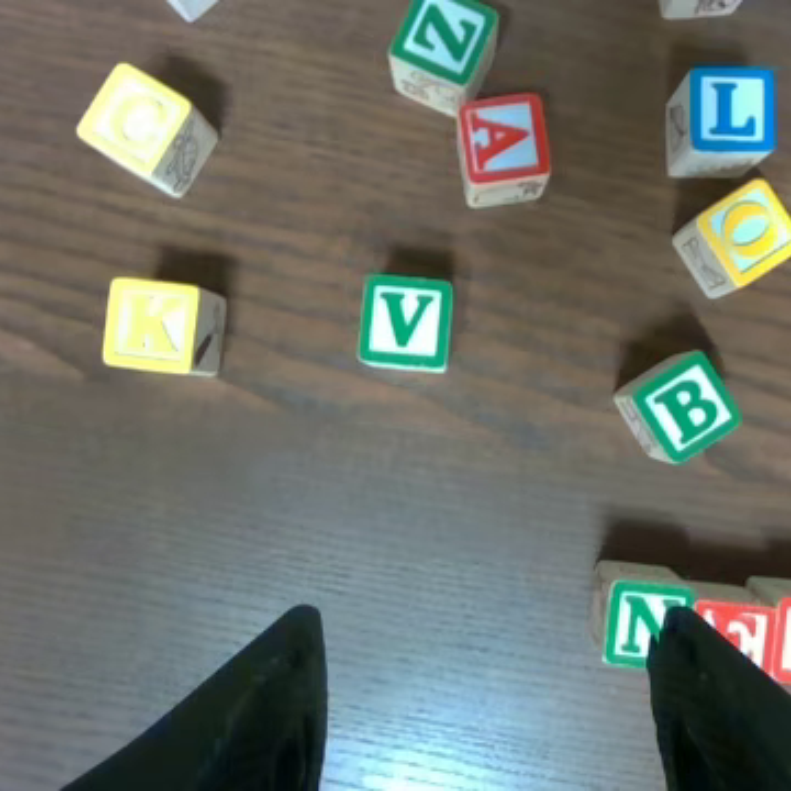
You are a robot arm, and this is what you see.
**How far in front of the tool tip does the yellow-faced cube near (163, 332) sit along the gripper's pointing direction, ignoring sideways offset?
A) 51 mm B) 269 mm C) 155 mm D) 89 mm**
C)

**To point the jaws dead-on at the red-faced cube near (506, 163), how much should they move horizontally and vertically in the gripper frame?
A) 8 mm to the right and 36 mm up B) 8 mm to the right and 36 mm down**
A)

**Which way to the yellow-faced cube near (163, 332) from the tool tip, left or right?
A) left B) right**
A)

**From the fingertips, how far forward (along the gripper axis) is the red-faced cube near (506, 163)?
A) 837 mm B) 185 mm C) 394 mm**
B)

